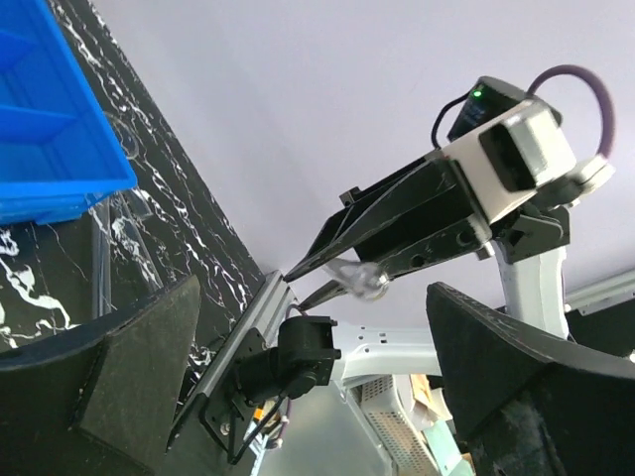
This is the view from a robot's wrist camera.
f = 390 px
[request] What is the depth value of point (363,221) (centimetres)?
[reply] I'd estimate 24.6 cm.
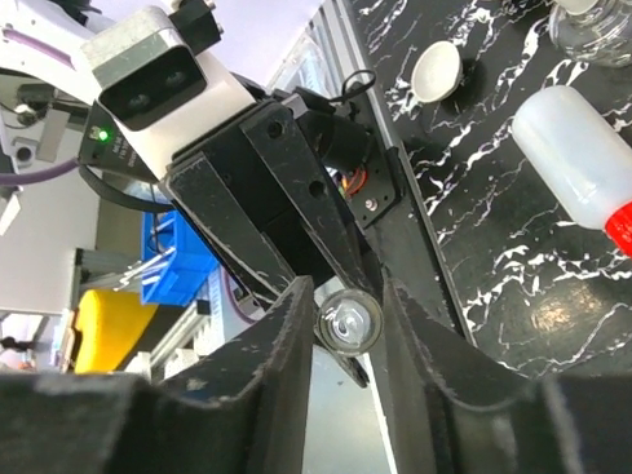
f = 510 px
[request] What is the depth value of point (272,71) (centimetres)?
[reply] I'd estimate 88.3 cm.
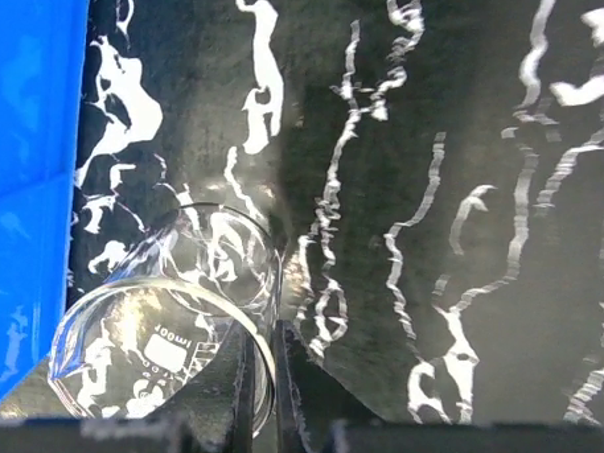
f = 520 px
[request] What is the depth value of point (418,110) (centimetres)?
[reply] I'd estimate 18.8 cm.
